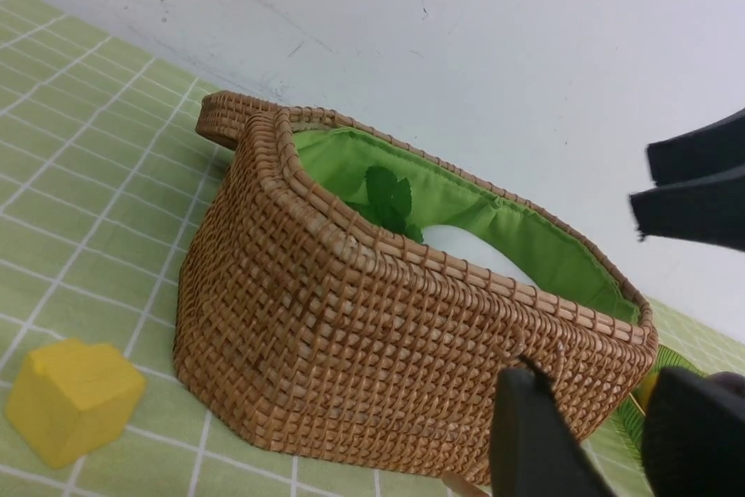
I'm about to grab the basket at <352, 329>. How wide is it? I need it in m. 0.271 m
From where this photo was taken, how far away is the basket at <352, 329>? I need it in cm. 28.3 cm
